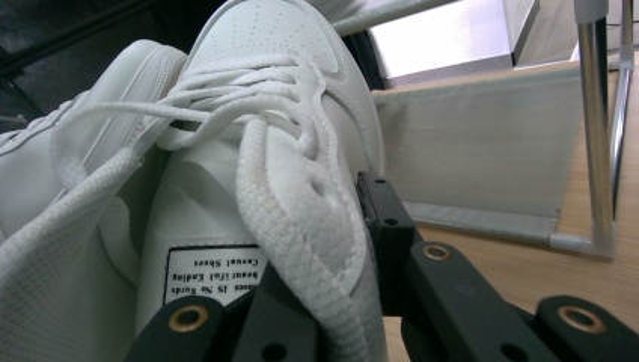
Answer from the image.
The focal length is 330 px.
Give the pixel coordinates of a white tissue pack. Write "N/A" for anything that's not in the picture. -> N/A
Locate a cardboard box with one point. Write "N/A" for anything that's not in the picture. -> N/A
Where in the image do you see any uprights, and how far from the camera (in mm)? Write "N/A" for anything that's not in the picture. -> (596, 119), 168mm
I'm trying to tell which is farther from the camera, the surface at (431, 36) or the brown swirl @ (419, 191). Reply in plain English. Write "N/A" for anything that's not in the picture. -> N/A
